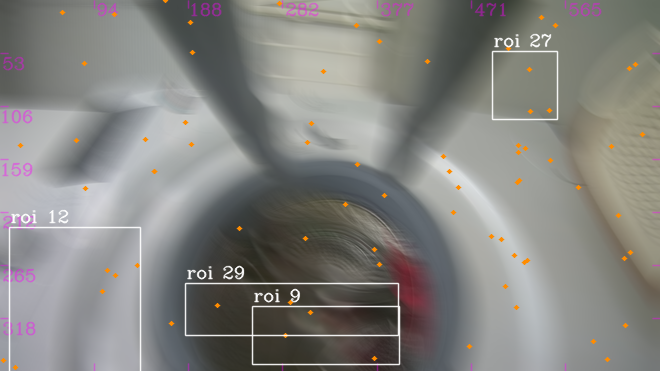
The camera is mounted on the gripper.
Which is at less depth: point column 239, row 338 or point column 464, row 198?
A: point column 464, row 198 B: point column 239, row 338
A
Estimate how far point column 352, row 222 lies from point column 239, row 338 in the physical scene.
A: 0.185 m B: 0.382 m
B
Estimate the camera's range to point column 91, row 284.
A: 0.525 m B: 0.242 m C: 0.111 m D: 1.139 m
B
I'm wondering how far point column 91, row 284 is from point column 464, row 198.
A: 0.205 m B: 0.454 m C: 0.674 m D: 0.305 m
B
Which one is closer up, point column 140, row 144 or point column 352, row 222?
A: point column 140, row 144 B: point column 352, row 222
A
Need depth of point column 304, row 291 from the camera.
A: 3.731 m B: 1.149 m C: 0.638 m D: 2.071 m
C
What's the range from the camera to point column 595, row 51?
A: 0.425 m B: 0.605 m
A
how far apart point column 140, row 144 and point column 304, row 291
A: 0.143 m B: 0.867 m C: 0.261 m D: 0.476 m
D
